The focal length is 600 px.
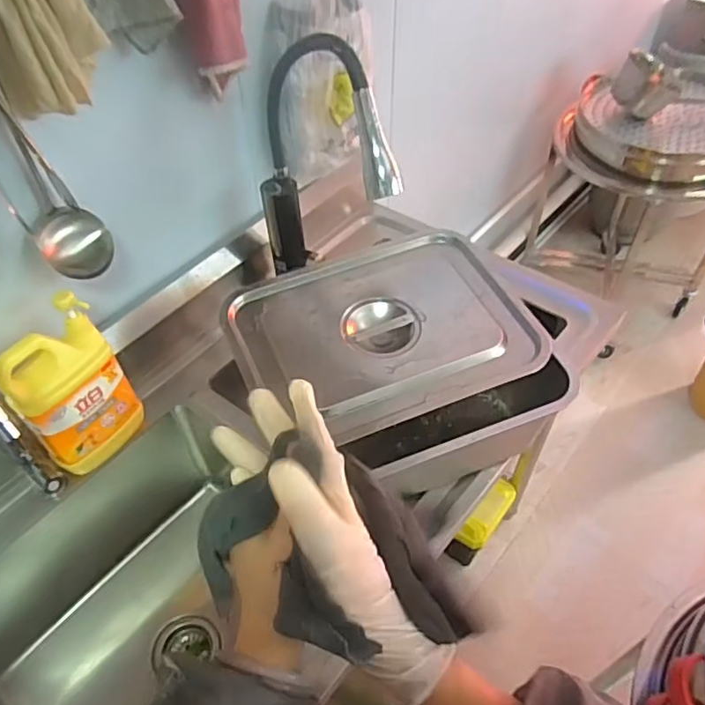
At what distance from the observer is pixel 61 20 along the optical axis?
65.3 cm

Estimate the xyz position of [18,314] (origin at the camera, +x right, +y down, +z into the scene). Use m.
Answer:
(-0.437, -0.047, 0.772)

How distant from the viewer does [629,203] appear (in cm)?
227.0

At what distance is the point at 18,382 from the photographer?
71.6cm

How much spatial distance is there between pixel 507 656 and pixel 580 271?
1405mm

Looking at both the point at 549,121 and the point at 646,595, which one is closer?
the point at 646,595

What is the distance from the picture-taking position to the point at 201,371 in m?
0.989

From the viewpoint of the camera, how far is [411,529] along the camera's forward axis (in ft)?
1.192

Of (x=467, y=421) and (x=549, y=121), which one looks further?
(x=549, y=121)

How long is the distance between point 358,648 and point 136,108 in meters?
0.775

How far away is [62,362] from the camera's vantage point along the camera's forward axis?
0.748 m

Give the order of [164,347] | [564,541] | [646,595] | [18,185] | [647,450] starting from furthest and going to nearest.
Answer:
[647,450] → [564,541] → [646,595] → [164,347] → [18,185]

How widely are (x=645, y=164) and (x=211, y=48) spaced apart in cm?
141.7

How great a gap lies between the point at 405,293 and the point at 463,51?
940 mm

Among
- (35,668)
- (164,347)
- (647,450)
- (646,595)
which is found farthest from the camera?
(647,450)

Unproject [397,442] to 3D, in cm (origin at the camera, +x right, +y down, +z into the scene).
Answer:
(6.4, 13.4, 85.2)

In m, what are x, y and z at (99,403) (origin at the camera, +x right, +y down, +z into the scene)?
(-0.347, 0.072, 0.799)

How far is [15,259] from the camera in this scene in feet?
2.452

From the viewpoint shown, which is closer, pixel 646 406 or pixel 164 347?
pixel 164 347

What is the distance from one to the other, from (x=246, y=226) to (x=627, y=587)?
1260 millimetres

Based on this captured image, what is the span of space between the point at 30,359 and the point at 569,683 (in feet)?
2.252

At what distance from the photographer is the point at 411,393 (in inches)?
29.05

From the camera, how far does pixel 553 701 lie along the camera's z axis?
11.58 inches
